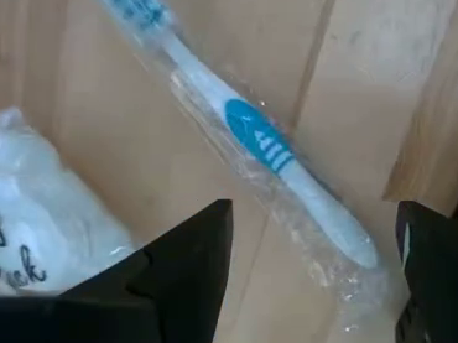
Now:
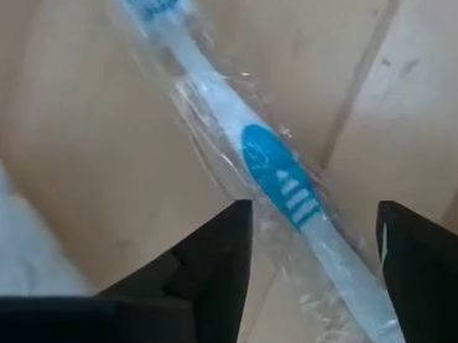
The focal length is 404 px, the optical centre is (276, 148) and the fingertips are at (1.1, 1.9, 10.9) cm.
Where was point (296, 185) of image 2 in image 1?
[272, 141]
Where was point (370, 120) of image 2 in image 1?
[328, 84]
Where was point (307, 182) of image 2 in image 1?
[280, 138]
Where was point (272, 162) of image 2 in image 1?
[251, 126]
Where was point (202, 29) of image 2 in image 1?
[183, 32]
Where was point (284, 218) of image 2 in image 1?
[265, 168]
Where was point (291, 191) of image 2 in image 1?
[268, 146]
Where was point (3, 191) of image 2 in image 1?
[60, 166]
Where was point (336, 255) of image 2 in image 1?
[308, 192]
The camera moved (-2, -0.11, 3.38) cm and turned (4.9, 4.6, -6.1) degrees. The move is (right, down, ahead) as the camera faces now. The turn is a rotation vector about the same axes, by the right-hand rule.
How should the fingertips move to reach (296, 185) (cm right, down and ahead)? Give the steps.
Match in image 1: (272, 141)
Lens distortion: small
Without the rotation = (272, 141) rotated by (-4.9, -4.6, 6.1) degrees = (238, 173)
Shift in x = 238 - 296 = -58 px
Pixels from centre = 238 - 276 = -38 px
Depth = (focal length * move right - pixels from centre * move ahead) / shift = (404 * (-2) - (-38) * 3.38) / (-58) = (-808 - (-128.44)) / (-58) = -679.56 / (-58) = 11.7 cm
Right of the camera = (x - centre x) * depth / focal length = (296 - 276) * 11.7 / 404 = 0.6 cm
Down from the camera = (y - centre y) * depth / focal length = (185 - 148) * 11.7 / 404 = 1.1 cm
From the fingertips = (right, down, depth) - fingertips = (0.6, 1.1, 11.7) - (1.1, 1.9, 10.9) = (-0.5, -0.8, 0.8) cm
Between the fingers? maybe
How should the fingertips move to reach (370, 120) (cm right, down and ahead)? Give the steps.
Match in image 1: (328, 84)
Lens distortion: small
Without the rotation = (328, 84) rotated by (-4.9, -4.6, 6.1) degrees = (300, 123)
Shift in x = 300 - 370 = -70 px
Pixels from centre = 300 - 276 = 24 px
Depth = (focal length * move right - pixels from centre * move ahead) / shift = (404 * (-2) - 24 * 3.38) / (-70) = (-808 - 81.12) / (-70) = -889.12 / (-70) = 12.7 cm
Right of the camera = (x - centre x) * depth / focal length = (370 - 276) * 12.7 / 404 = 3.0 cm
Down from the camera = (y - centre y) * depth / focal length = (120 - 148) * 12.7 / 404 = -0.9 cm
From the fingertips = (right, down, depth) - fingertips = (3.0, -0.9, 12.7) - (1.1, 1.9, 10.9) = (1.9, -2.8, 1.8) cm
Between the fingers? no
